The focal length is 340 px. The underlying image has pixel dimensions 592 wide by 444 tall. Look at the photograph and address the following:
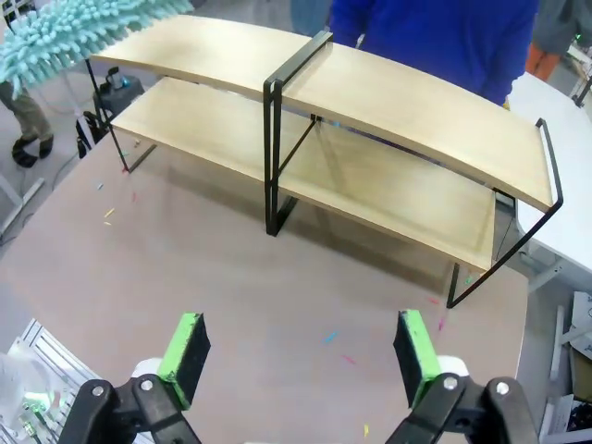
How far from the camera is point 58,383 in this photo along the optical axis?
0.59 metres

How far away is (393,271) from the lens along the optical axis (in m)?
0.67

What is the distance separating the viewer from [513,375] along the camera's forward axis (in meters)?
0.55

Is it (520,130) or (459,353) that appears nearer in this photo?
(520,130)

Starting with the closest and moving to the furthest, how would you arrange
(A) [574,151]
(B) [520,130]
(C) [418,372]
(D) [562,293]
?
(C) [418,372], (B) [520,130], (A) [574,151], (D) [562,293]

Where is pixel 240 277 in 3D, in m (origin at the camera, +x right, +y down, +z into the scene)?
(-0.108, 0.094, 0.643)

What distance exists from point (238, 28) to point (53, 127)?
249.8 cm

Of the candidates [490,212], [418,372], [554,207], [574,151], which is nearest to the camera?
[418,372]

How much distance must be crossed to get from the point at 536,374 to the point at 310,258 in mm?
1572

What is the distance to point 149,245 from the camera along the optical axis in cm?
66.4

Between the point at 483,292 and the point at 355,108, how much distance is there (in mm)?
512

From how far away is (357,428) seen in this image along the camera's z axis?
1.642 ft

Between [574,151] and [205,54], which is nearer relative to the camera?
[205,54]

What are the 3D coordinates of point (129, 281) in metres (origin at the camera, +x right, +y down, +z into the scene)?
(-0.339, 0.107, 0.617)

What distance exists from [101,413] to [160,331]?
549mm

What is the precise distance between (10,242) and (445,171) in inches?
91.02

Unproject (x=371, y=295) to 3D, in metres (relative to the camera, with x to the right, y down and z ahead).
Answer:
(0.147, 0.131, 0.639)

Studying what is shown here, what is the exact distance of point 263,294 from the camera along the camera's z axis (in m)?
0.63

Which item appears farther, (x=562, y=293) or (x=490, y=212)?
(x=562, y=293)

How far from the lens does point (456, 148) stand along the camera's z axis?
38.4 cm

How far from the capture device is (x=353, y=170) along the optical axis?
0.59 meters

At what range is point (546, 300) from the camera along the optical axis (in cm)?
156.1
